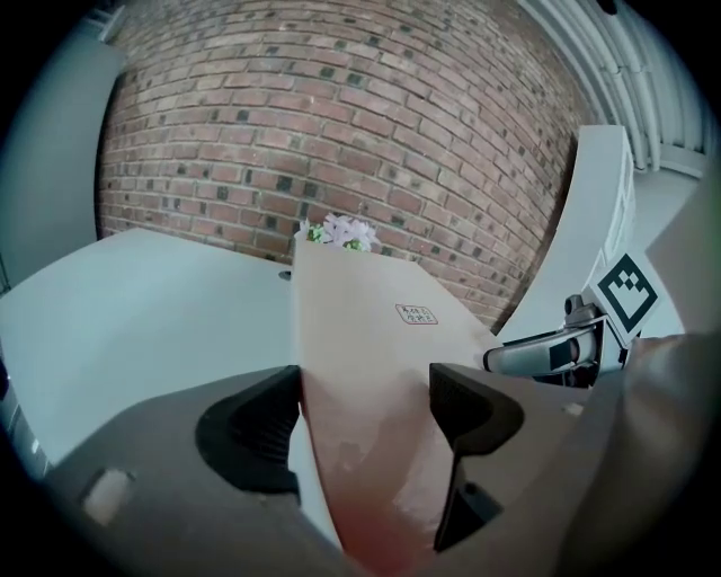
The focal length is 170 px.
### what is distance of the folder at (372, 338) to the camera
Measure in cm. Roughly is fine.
Roughly 11 cm.

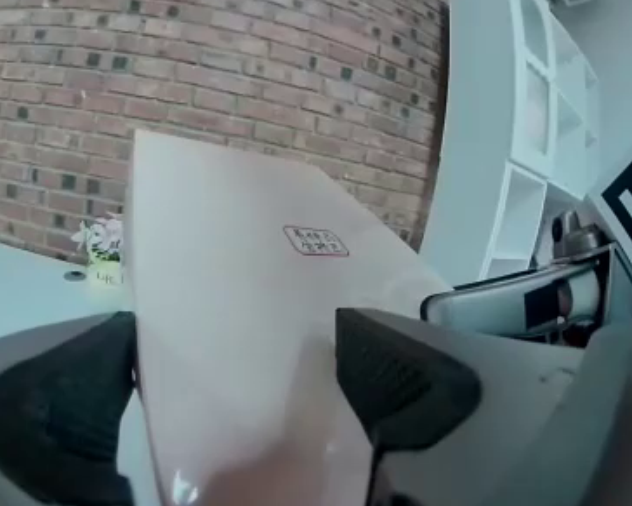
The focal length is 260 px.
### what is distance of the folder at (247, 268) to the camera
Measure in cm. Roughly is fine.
Roughly 11 cm.

